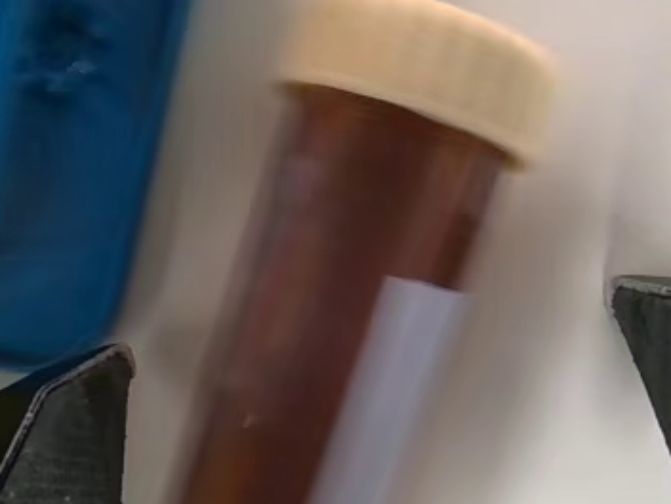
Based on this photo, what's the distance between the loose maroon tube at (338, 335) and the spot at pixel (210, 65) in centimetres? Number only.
4.4
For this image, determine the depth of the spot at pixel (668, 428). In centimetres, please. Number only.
9.1
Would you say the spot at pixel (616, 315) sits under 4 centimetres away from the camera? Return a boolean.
False
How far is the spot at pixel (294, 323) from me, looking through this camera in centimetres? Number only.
8.5
